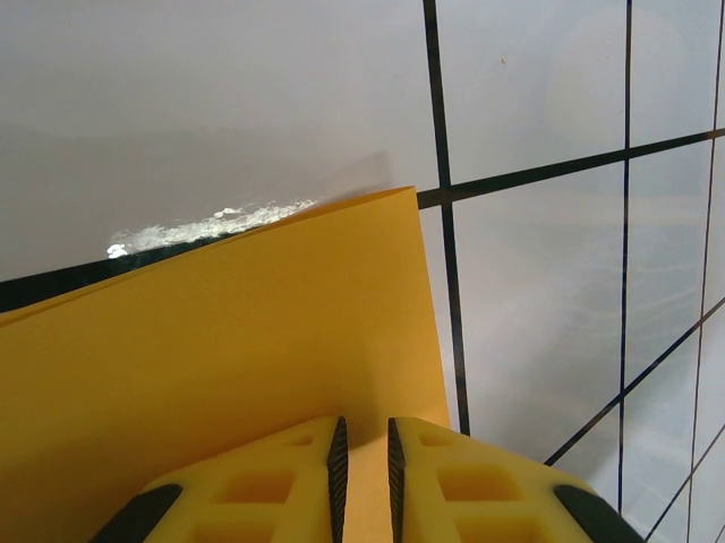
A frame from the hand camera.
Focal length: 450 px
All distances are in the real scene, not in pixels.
How much distance lies between the point at (39, 441) and the point at (472, 420), point to point?
~10.0cm
Note to self: check how much farther the point at (472, 420) is from the camera than the point at (212, 295).
~5.2cm
The point at (307, 402) vs the point at (39, 441): is the first one nearer the camera?
No
What's the depth to the point at (448, 45)?
~10.1cm
Tell me which of the point at (475, 71) and the point at (662, 215) sits nearer to the lens.
The point at (475, 71)
Measure the point at (307, 402) to the point at (448, 45), straight line.
~8.4cm
What is the true 3D distance from the point at (475, 71) to the point at (212, 295)?
~8.2cm
